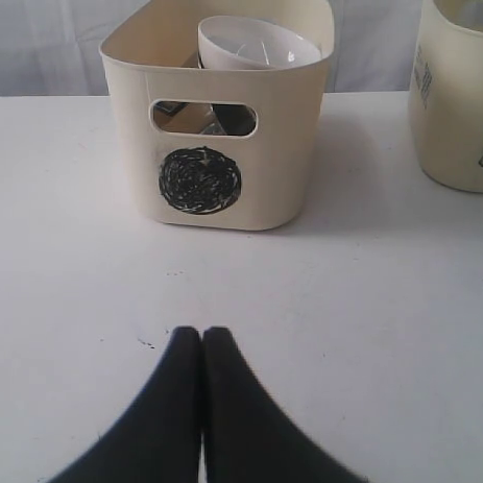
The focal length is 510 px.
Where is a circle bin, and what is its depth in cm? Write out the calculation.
Pixel: (197, 179)
Opposite edges: (115, 115), (318, 115)
Apparent span = 318 - 115 = 203 px
True span ≈ 15.4 cm
Depth = focal length × true span / apparent span = 510 × 15.4 / 203 = 38.7 cm
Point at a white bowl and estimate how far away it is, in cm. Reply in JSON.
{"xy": [234, 42], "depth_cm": 47.9}
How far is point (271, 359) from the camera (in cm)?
32.4
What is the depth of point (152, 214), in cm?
44.5
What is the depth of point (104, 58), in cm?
36.8
